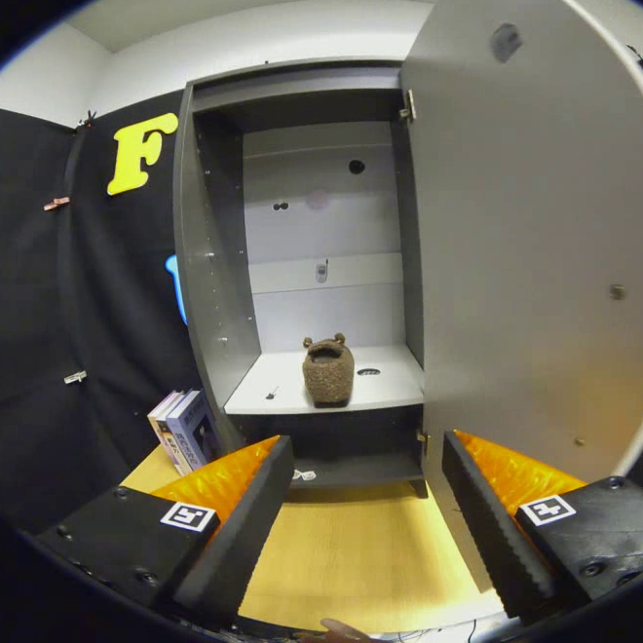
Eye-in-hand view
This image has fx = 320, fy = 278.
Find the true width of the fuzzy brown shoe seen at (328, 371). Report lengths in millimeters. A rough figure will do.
79
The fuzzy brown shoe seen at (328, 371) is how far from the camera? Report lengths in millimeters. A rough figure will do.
466
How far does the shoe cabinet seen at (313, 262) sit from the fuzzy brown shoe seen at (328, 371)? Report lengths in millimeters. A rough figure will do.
321
